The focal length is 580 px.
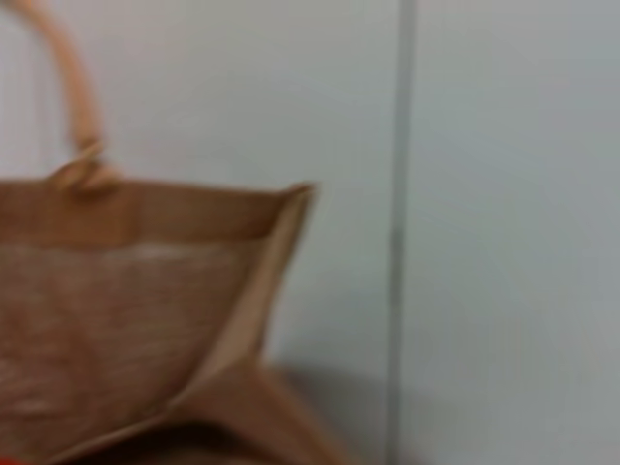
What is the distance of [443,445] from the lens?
0.401m

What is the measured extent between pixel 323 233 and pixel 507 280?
0.126m

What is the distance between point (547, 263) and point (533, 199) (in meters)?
0.038

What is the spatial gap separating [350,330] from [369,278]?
4.4cm

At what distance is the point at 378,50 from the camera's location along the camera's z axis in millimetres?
356

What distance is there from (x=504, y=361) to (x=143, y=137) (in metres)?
0.330

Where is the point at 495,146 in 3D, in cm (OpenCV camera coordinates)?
(10.1, -4.9, 33.4)

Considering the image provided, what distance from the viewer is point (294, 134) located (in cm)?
40.0

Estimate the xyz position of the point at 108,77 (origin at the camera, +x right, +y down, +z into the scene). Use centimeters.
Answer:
(-18.0, -13.4, 51.0)

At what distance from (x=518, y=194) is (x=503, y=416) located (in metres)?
0.143

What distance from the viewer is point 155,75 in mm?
470

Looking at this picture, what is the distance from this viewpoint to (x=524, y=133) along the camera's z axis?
12.79 inches

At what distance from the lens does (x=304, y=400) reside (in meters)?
0.447

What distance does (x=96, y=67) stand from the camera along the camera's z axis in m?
0.517

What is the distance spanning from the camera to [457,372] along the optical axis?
382 mm

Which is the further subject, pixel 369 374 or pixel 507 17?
pixel 369 374

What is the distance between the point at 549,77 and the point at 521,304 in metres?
0.130

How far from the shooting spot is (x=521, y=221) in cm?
33.7

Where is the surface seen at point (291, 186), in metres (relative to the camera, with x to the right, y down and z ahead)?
(-0.018, -0.033, 0.413)
